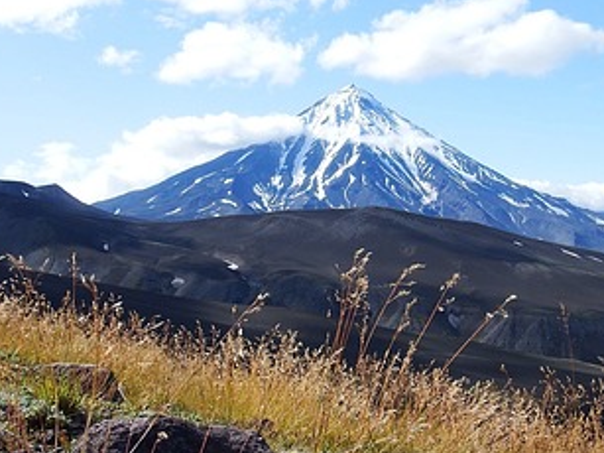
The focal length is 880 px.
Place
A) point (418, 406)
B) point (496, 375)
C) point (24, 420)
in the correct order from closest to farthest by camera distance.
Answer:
point (24, 420) → point (418, 406) → point (496, 375)

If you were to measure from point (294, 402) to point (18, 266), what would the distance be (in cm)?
333

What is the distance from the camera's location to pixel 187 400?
6.47 meters

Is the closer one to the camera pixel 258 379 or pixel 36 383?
pixel 36 383

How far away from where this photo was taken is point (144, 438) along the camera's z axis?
4421mm

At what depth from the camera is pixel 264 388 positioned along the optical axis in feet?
22.2

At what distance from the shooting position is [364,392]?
6984 millimetres

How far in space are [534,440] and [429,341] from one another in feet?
221

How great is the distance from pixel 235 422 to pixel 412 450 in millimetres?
1268

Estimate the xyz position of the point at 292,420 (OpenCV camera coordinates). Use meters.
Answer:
(-0.07, 1.39, 6.25)

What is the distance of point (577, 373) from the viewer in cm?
6258

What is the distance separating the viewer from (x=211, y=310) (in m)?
68.3

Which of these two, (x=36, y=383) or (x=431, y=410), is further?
(x=431, y=410)

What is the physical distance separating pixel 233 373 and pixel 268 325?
182ft

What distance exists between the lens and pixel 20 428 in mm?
4147

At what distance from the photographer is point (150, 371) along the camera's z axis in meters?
7.05

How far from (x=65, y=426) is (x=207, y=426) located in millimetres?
873

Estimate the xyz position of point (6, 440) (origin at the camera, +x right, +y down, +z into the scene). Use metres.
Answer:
(-1.52, 1.10, 4.53)

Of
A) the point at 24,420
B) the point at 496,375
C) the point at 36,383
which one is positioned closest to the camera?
the point at 24,420

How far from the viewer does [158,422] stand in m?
4.62

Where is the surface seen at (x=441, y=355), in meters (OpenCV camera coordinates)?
(9.29, 8.60, 57.98)

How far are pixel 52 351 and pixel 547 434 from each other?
3989mm

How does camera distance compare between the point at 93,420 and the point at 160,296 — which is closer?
the point at 93,420
